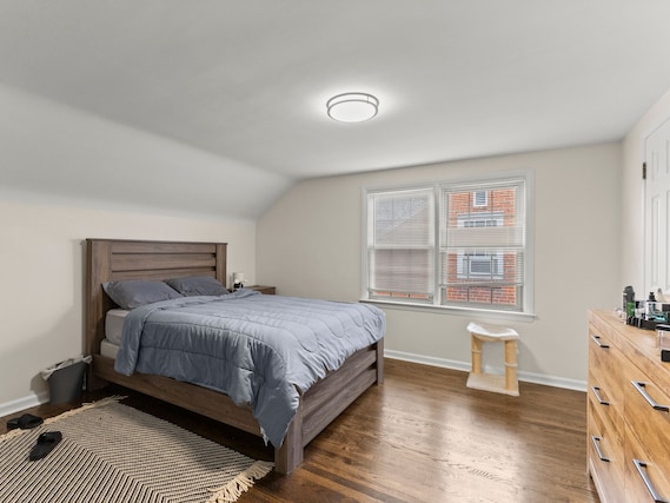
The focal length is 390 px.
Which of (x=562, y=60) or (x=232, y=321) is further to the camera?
(x=232, y=321)

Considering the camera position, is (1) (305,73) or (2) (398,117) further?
(2) (398,117)

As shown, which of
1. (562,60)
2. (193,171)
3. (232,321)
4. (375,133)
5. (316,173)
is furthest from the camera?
(316,173)

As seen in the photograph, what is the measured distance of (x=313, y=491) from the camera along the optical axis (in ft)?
7.10

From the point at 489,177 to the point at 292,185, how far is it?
2.45 meters

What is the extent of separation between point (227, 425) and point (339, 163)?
276 cm

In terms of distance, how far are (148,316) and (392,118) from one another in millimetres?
2433

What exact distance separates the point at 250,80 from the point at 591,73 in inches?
79.2

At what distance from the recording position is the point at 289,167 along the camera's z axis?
4365 millimetres

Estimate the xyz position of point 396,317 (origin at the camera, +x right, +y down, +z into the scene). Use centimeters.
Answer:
(70, 76, 447)

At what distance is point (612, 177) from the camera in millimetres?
3513

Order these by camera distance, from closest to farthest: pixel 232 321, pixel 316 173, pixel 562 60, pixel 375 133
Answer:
pixel 562 60, pixel 232 321, pixel 375 133, pixel 316 173

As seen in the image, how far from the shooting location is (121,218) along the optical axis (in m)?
3.78

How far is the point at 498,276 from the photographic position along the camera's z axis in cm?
405

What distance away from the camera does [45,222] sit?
3.18 meters

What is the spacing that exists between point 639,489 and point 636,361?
488 millimetres

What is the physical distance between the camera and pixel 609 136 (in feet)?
11.0

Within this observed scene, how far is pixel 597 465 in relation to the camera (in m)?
2.13

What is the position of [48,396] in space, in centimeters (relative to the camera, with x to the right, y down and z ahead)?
(-240, 122, 314)

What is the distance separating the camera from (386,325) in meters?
4.52

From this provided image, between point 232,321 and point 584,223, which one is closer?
point 232,321

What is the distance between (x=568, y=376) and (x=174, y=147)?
13.7 ft

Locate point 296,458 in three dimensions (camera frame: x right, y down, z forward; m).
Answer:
(-0.24, 1.28, 2.37)
